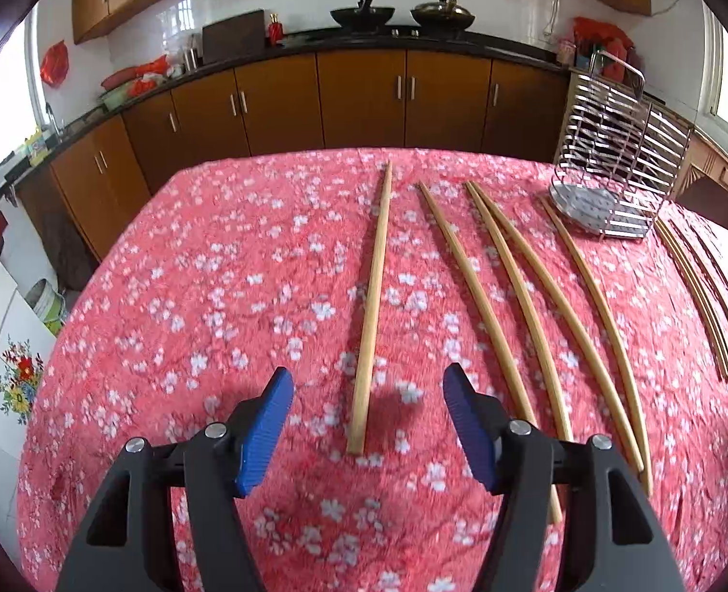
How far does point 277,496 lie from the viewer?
9.9 centimetres

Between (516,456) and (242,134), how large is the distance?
1.534 metres

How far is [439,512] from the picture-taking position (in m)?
0.093

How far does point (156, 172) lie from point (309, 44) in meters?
1.107

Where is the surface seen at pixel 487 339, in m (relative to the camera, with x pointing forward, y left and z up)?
(0.147, -0.065, -0.023)

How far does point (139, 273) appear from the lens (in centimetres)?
18.9

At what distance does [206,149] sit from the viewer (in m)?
1.239

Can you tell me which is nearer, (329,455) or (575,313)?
(329,455)

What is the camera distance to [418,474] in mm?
105

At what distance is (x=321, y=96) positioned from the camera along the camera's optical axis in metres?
1.079

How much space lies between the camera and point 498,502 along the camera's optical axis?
3.65 inches

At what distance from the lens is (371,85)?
103.8 cm

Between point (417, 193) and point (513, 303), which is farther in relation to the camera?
point (417, 193)

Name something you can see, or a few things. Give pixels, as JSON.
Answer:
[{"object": "wire-and-steel utensil rack", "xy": [611, 175]}]

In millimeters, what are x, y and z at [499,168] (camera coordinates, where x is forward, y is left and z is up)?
(282, -149, 141)

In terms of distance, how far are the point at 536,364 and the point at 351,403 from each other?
0.098 m

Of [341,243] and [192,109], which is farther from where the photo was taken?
[192,109]

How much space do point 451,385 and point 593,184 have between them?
0.334 metres
